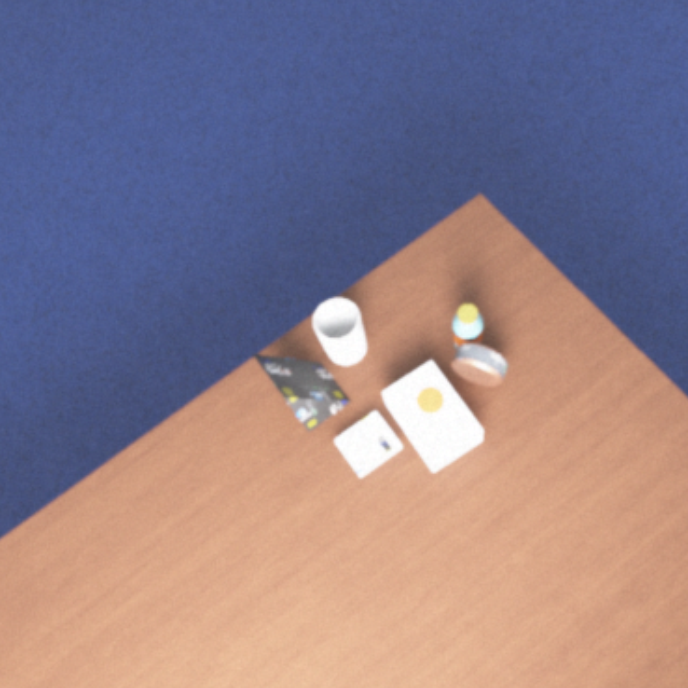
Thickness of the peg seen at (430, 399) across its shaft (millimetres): 45
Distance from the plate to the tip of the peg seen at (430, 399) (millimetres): 9
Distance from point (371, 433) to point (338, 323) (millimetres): 205
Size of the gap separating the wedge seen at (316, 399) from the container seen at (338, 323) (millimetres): 18
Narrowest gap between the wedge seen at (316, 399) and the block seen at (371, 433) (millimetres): 45
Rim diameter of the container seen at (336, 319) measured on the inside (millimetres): 69
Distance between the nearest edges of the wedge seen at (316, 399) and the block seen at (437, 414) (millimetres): 59
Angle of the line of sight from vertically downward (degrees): 26
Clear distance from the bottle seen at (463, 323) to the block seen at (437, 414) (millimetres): 60
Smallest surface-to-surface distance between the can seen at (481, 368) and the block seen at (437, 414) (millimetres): 25
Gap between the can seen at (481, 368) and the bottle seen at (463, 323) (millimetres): 11
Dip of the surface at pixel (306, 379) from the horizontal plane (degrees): 63
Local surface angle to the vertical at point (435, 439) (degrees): 90
